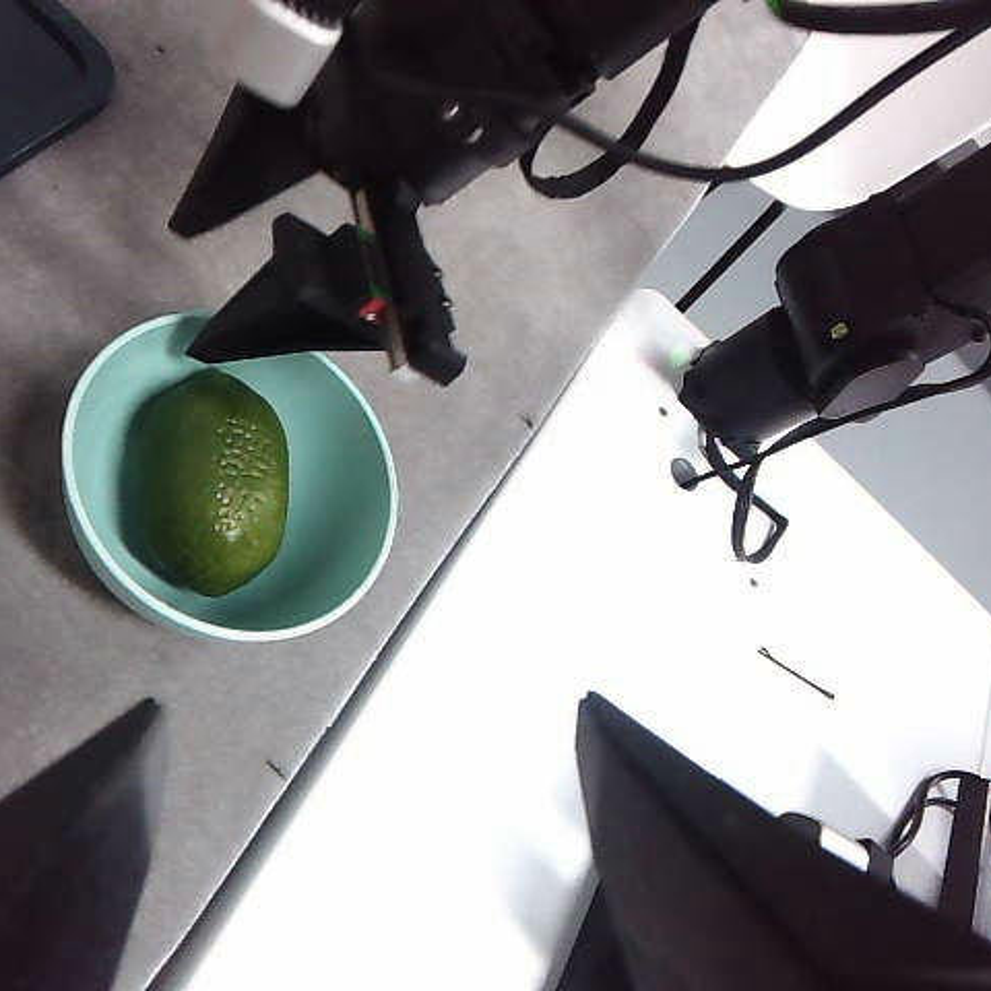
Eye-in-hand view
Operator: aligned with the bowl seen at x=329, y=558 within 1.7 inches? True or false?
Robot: False
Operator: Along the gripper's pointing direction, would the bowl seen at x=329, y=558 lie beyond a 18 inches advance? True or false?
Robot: False
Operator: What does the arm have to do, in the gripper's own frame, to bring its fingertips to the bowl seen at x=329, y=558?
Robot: 0.7 inches left / 2.8 inches down / 8.3 inches forward
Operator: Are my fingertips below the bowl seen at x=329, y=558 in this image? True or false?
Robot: True
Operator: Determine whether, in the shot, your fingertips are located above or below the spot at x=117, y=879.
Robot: Above
